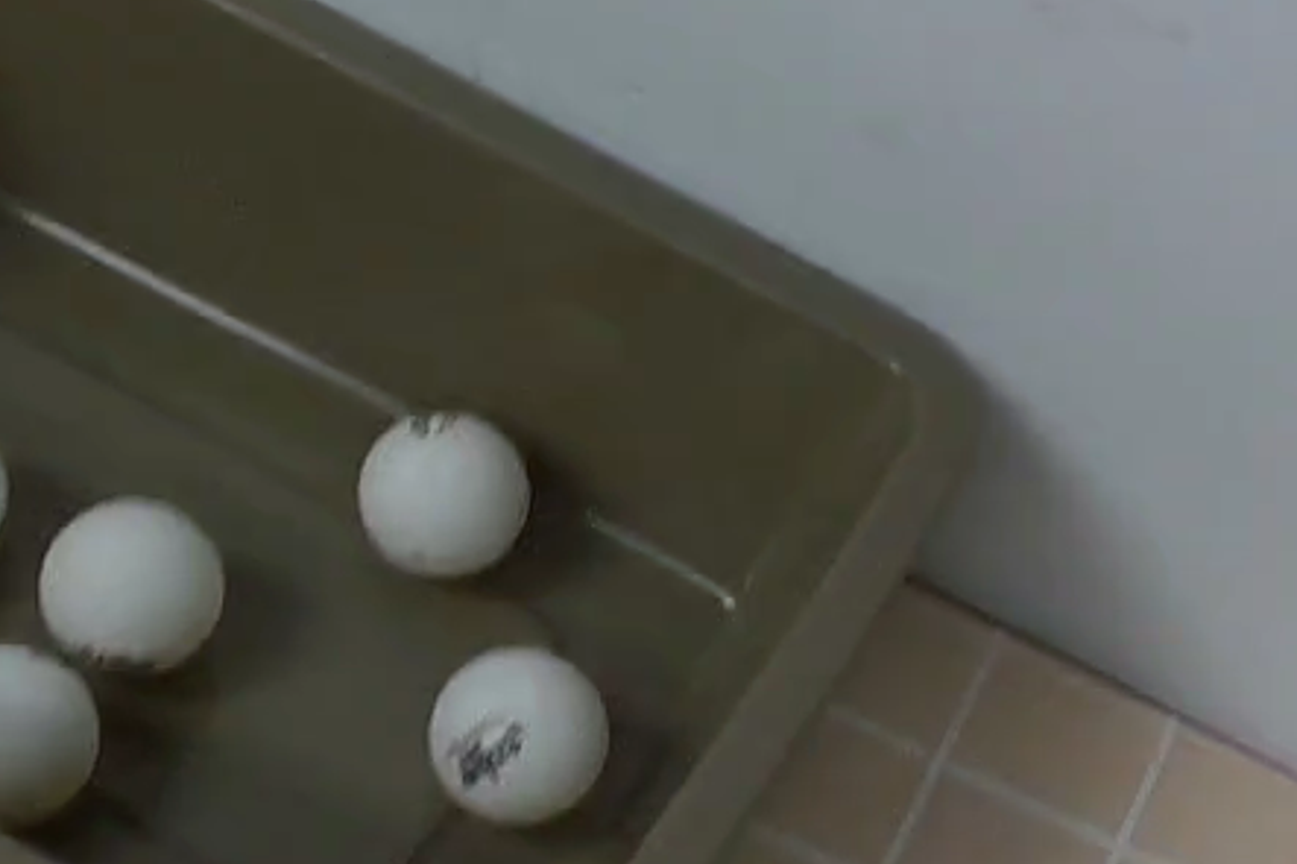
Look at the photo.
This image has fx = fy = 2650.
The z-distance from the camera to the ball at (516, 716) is 58 centimetres.
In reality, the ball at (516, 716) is 4 centimetres wide.
